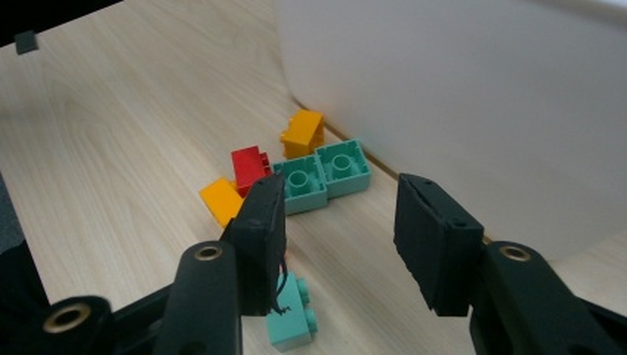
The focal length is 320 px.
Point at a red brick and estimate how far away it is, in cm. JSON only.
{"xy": [249, 166], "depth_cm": 21.0}
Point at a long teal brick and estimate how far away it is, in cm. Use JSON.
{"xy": [321, 178], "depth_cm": 21.1}
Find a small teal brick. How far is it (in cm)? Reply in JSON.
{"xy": [292, 317], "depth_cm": 15.6}
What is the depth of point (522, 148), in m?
0.138
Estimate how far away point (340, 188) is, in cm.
21.8
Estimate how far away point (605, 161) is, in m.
0.116
